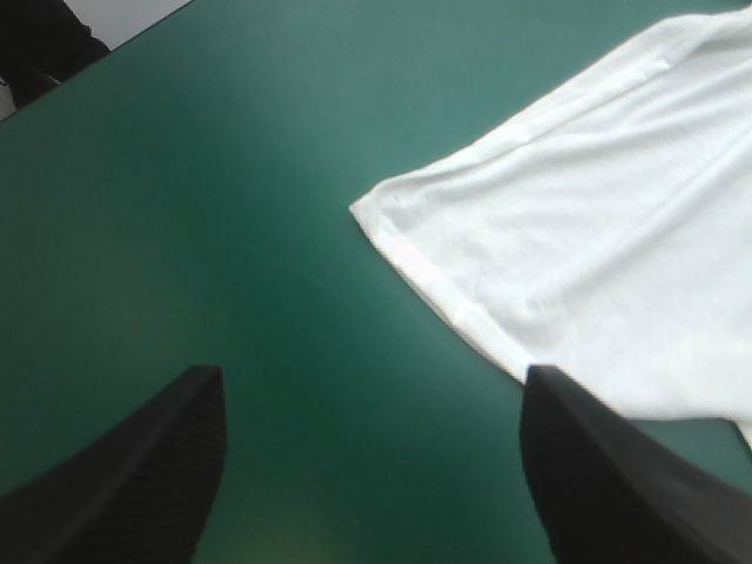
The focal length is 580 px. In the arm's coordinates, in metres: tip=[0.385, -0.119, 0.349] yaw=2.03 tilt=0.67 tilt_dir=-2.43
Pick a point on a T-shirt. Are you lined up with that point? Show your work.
T-shirt: at (598, 235)
Going straight down, the gripper lands at: (458, 414)
Gap right in the image ≈ 0.099 m
Gap up in the image ≈ 0.113 m
Image right, in the arm's axes = (cos(yaw), sin(yaw)) = (cos(2.03), sin(2.03)) = (-0.443, 0.896)
Image up, in the arm's axes = (-sin(yaw), cos(yaw)) = (-0.896, -0.443)
Move = gap right · image right + gap up · image up = 0.099 · (-0.443, 0.896) + 0.113 · (-0.896, -0.443) = (-0.145, 0.039) m
New position = tip + move = (0.385, -0.119) + (-0.145, 0.039) = (0.240, -0.080) m
Length of the move = √((-0.145)² + 0.039²) = 0.150 m
Lined up (within 0.02 m)? 0.150 ≥ 0.02, so no
